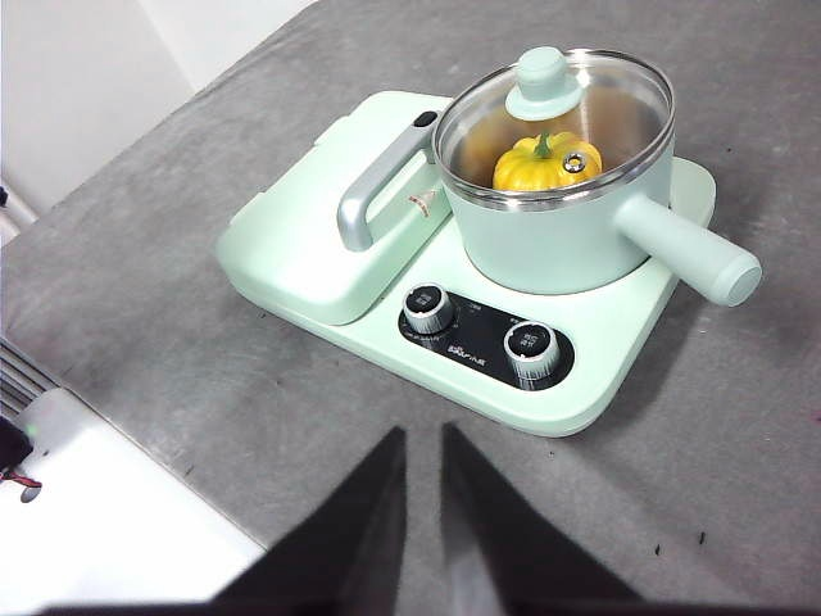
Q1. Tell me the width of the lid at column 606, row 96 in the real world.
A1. roughly 0.101 metres

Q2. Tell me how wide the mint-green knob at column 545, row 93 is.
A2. roughly 0.044 metres

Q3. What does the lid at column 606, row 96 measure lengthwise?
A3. roughly 0.157 metres

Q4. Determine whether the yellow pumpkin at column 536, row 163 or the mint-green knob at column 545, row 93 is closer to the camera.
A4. the mint-green knob

